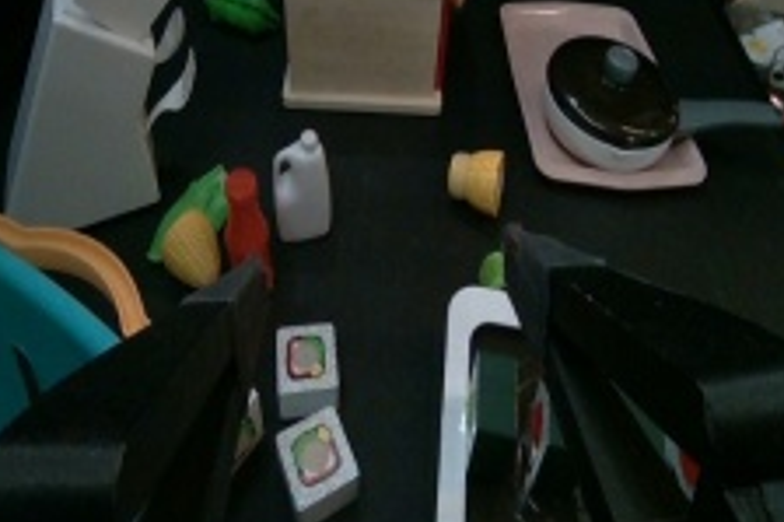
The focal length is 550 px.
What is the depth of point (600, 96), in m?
0.449
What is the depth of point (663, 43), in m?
0.583
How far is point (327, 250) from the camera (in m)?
0.404
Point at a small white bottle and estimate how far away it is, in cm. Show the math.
Position in the image: (302, 180)
Edge pixels: (274, 185), (327, 185)
Size in the image = 327 - 274 = 53 px
Actual size ≈ 3.6 cm
Distance from the camera = focal length * actual size / size in the image = 550 * 3.6 / 53 = 37.4 cm
